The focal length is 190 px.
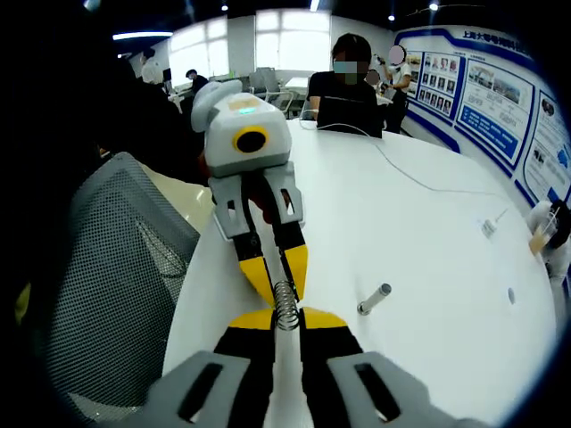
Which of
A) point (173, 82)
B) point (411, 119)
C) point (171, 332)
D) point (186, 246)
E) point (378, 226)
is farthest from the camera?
point (173, 82)

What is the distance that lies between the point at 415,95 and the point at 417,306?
399.3cm

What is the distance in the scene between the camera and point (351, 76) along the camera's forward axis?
62.6cm

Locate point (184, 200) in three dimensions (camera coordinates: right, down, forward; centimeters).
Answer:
(-97.3, -18.2, 154.7)

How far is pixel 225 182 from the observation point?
0.547ft

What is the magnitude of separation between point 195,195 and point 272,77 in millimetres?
1840

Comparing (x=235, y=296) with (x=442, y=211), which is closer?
(x=235, y=296)

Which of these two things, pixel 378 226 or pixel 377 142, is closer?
pixel 378 226

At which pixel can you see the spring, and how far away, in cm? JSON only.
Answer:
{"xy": [285, 305], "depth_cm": 12.5}

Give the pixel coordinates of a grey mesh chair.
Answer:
(115,293)

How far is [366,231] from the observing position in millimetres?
264

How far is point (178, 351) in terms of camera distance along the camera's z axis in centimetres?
13.9

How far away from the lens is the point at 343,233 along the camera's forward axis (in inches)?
10.29

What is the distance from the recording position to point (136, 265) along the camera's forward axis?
0.17 m

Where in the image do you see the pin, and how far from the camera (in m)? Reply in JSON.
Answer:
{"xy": [375, 299], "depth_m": 0.152}

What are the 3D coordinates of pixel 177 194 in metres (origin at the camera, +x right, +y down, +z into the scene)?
(-1.100, -0.246, 1.603)

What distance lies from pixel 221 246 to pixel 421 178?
1.550 ft

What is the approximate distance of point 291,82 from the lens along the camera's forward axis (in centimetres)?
206.5

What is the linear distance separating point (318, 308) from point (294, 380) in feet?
0.28

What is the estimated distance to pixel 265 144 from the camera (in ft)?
0.47
